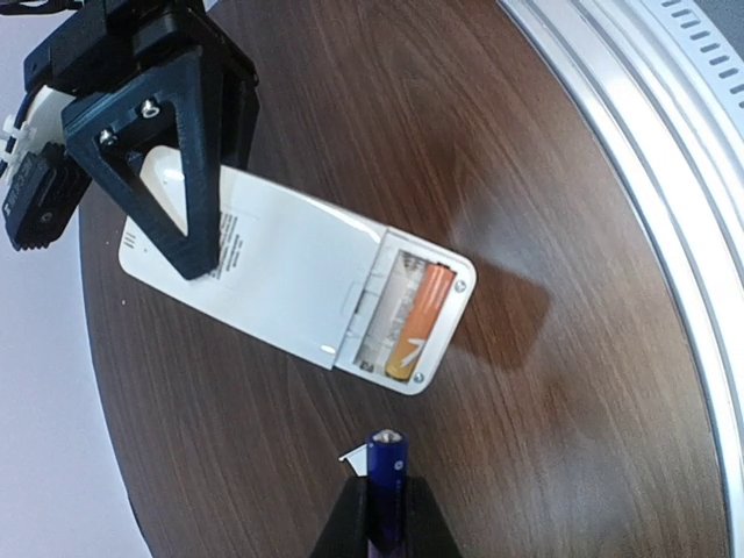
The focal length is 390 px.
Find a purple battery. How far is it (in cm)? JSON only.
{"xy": [386, 446], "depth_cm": 8.7}
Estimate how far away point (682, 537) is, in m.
0.167
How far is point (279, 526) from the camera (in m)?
0.312
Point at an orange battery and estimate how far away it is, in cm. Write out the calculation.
Position in the image: (433, 293)
Endpoints: (396, 379), (443, 266)
Size in the image = √((443 - 396)² + (379 - 266)²) = 122 px
Physical size ≈ 4.3 cm
Distance from the camera = focal length · physical size / size in the image = 390 · 4.3 / 122 = 13.7 cm
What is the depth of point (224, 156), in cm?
14.1
